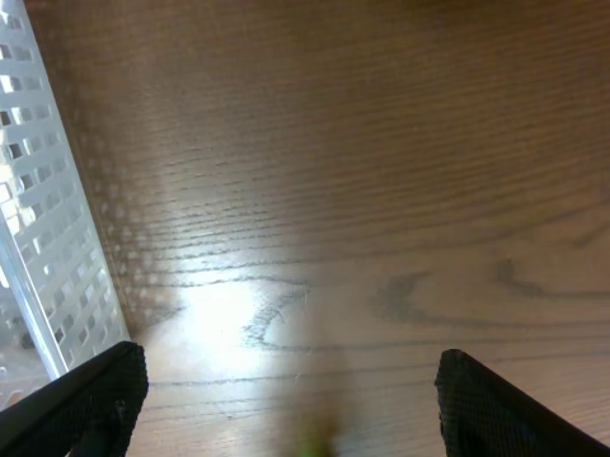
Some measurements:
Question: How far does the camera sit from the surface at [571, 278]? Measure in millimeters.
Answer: 285

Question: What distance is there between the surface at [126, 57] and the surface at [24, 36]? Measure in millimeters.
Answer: 47

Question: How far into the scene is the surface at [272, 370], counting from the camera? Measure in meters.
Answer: 0.289

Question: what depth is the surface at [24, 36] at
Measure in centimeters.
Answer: 19.3

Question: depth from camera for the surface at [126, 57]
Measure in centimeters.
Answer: 21.1

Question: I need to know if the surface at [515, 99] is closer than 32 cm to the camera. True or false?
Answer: True.

